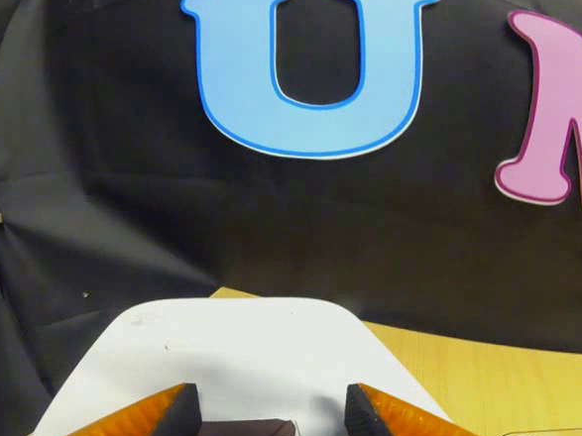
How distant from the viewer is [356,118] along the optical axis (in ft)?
1.227

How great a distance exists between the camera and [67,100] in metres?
0.464

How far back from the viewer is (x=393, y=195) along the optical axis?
41.0 cm

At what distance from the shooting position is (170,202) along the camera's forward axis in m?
0.521

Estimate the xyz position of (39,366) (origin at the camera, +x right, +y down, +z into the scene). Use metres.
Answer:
(-0.577, 0.361, 0.473)

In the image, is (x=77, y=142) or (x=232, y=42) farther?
(x=77, y=142)

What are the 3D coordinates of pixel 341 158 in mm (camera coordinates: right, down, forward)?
(65, -89, 401)

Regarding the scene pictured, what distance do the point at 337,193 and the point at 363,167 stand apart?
0.055 meters

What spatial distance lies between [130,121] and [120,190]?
0.157 m

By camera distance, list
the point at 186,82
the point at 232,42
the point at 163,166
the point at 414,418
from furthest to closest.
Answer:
the point at 163,166 > the point at 186,82 > the point at 232,42 > the point at 414,418

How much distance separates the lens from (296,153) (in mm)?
414

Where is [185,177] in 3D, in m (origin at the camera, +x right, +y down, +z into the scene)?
(-0.166, -0.076, 0.484)

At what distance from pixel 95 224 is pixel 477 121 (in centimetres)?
69.3

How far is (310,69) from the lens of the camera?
0.365 metres

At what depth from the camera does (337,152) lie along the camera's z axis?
1.308 ft

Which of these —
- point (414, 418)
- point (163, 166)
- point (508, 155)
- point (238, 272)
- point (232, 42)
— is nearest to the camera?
point (414, 418)

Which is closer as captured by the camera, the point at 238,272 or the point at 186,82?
the point at 186,82

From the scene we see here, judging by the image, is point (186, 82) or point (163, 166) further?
point (163, 166)

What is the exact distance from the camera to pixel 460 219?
39.2 centimetres

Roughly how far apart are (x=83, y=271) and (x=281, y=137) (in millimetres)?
529

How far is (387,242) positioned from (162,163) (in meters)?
0.379

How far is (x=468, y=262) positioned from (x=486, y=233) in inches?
2.33

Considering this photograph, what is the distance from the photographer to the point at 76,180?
1.754ft
